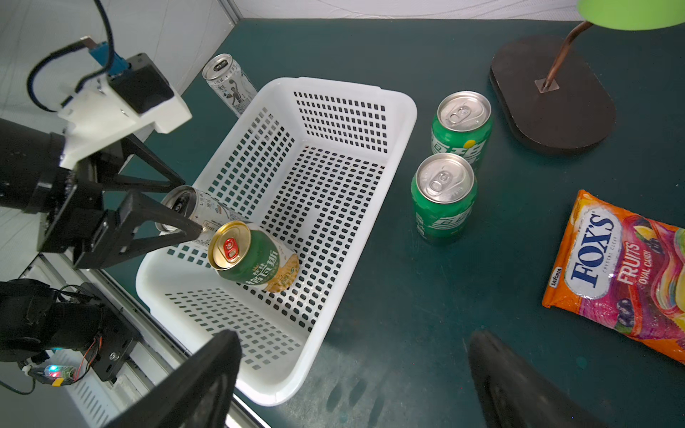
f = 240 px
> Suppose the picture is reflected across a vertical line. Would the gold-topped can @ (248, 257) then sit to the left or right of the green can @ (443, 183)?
right
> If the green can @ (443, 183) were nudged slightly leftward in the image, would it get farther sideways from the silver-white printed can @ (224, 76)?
no
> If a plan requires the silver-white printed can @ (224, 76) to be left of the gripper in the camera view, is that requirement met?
yes
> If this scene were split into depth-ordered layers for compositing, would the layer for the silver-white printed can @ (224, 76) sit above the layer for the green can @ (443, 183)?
no
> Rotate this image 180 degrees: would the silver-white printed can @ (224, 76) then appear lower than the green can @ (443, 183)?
yes
